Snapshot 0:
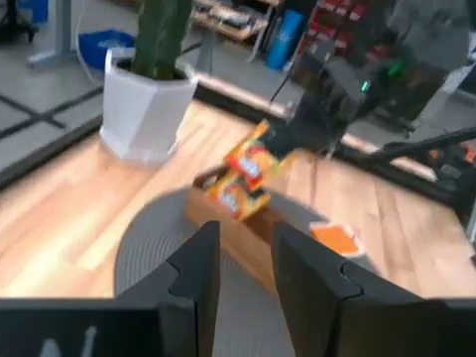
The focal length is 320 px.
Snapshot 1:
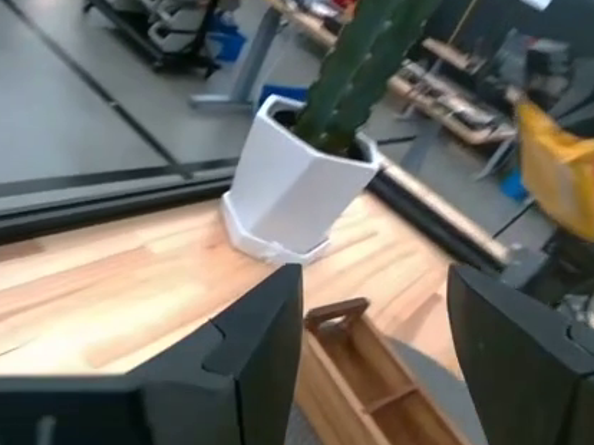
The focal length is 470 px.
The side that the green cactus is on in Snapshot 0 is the left.
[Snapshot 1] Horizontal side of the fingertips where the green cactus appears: right
